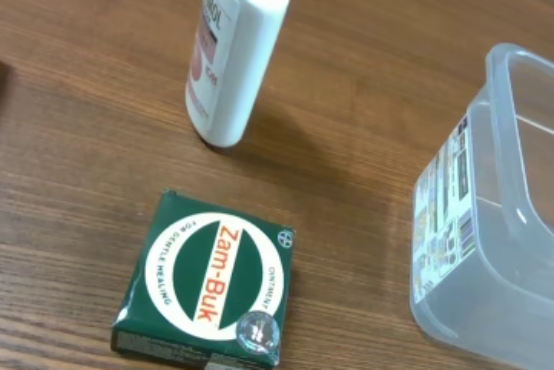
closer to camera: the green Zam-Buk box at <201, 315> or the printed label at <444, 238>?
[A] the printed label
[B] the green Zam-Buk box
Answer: B
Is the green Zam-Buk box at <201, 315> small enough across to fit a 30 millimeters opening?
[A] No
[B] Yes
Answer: A
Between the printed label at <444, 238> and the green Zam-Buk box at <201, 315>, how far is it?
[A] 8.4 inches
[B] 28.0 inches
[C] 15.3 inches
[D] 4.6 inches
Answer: D
